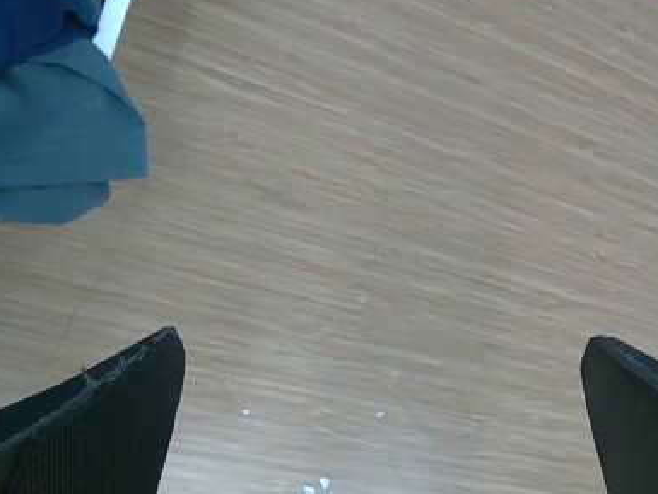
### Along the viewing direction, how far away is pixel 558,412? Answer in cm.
Roughly 44.2 cm.

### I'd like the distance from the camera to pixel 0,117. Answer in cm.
It's roughly 28.0 cm from the lens.

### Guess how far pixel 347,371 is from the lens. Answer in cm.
It's about 40.4 cm away.

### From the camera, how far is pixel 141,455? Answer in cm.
About 12.6 cm.

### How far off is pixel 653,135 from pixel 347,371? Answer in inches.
Just about 12.3 in.

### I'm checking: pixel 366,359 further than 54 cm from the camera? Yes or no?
no

